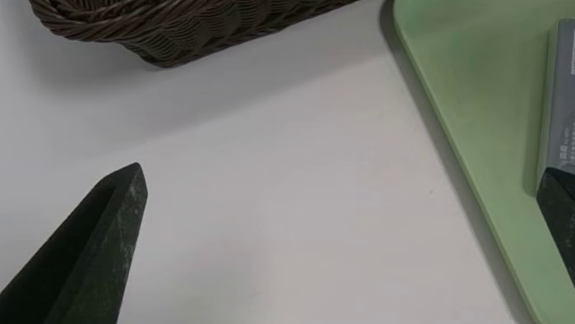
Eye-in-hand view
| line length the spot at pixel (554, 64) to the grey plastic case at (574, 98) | 0.03 m |
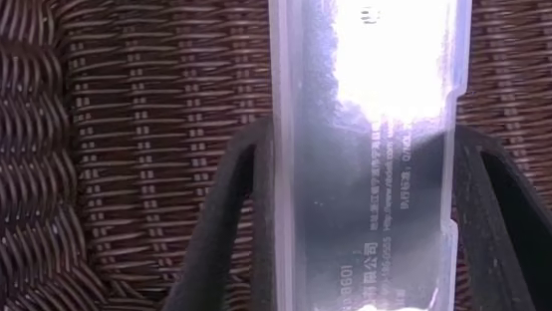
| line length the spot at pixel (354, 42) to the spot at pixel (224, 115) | 0.12 m |
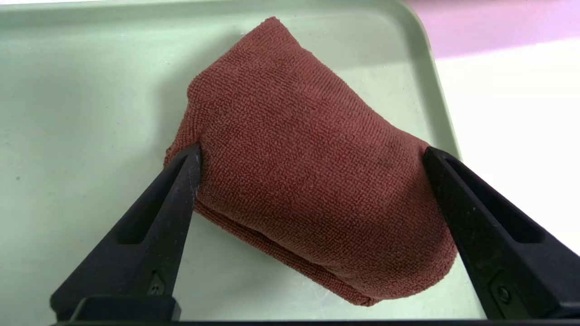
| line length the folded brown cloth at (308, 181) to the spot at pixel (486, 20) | 0.21 m |
